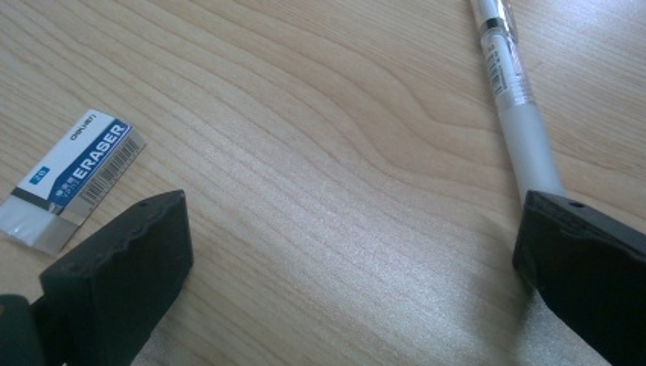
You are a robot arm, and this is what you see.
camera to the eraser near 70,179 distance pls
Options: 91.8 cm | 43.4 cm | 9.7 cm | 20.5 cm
9.7 cm
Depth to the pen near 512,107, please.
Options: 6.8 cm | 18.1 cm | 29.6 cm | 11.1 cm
11.1 cm
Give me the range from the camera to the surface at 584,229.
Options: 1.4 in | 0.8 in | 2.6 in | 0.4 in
2.6 in
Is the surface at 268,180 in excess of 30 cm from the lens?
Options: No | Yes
No
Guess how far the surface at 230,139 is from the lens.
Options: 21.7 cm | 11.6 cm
11.6 cm
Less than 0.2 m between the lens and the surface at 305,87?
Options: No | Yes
Yes
